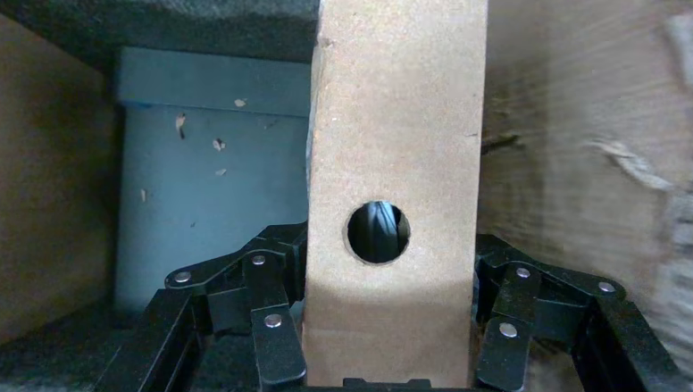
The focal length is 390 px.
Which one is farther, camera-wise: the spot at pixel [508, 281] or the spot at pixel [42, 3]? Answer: the spot at pixel [42, 3]
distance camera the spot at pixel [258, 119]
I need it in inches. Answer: approximately 11.6 inches
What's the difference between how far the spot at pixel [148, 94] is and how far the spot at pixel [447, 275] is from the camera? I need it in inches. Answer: approximately 6.2 inches
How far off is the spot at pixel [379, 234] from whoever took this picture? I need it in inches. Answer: approximately 4.7 inches
